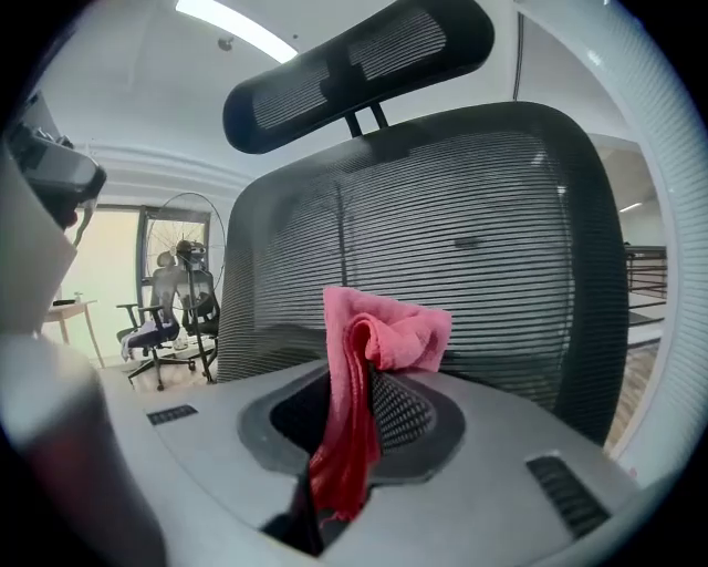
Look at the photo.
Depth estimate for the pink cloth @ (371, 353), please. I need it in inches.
Somewhere near 3.5 inches.

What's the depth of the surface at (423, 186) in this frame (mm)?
Looks like 154 millimeters.

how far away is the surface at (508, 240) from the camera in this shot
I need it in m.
Estimated at 0.110 meters.

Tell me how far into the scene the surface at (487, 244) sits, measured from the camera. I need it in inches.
Somewhere near 4.7 inches.

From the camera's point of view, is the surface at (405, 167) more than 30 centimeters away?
no

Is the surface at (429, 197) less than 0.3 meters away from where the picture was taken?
yes

